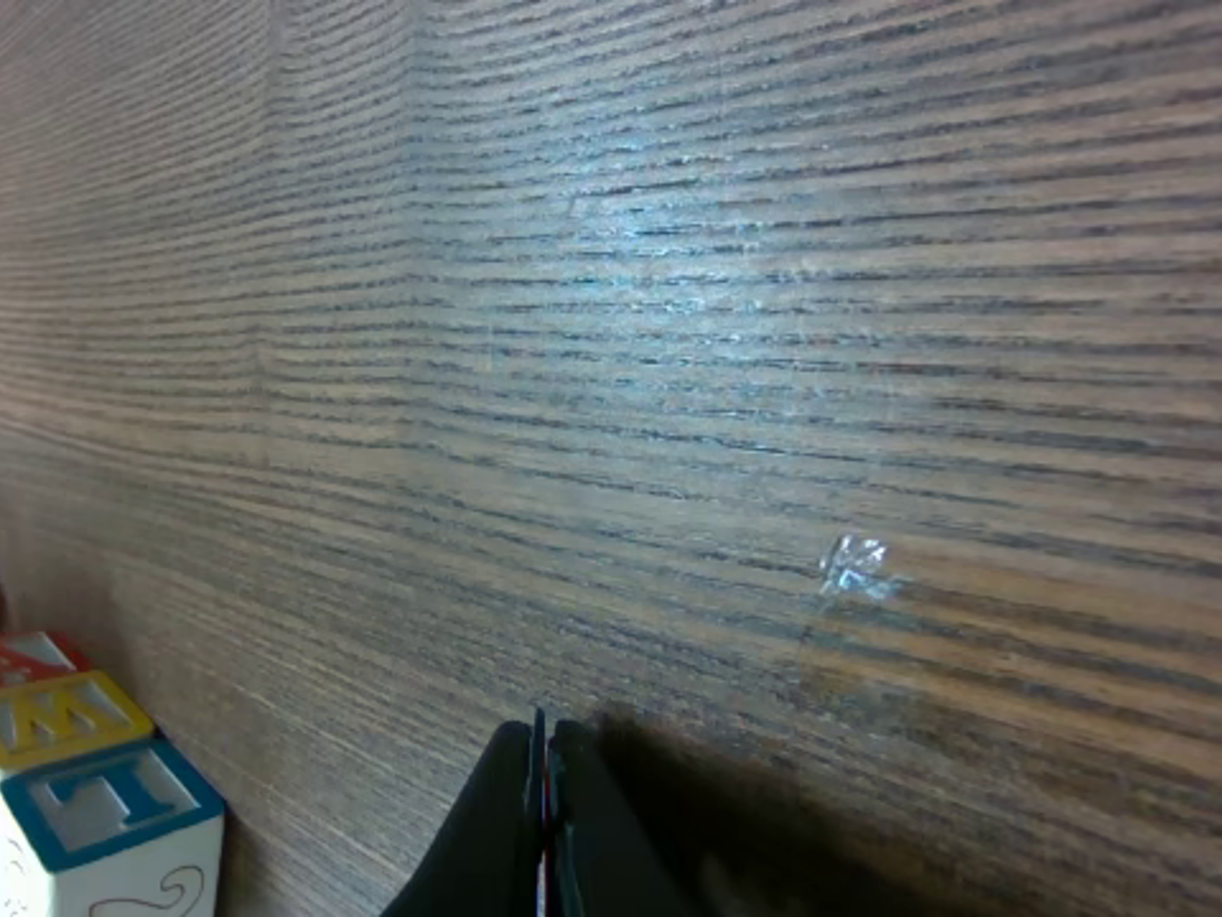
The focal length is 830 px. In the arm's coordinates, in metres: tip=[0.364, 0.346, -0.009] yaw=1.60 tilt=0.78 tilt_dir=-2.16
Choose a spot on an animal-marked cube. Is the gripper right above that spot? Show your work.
Animal-marked cube: pixel (110, 836)
Where the gripper would land: (573, 748)
Offset right in the image ~ -0.087 m
Offset up in the image ~ -0.031 m
Image right, in the arm's axes = (cos(yaw), sin(yaw)) = (cos(1.60), sin(1.60)) = (-0.029, 1.000)
Image up, in the arm's axes = (-sin(yaw), cos(yaw)) = (-1.000, -0.029)
Move = offset right * image right + offset up * image up = -0.087 * (-0.029, 1.000) + (-0.031) * (-1.000, -0.029) = (0.034, -0.086) m
Target = tip + move = (0.364, 0.346) + (0.034, -0.086) = (0.398, 0.260) m
Distance to move = sqrt(0.034**2 + (-0.086)**2) = 0.092 m
Lined up (within 0.02 m)? 0.092 >= 0.02, so no
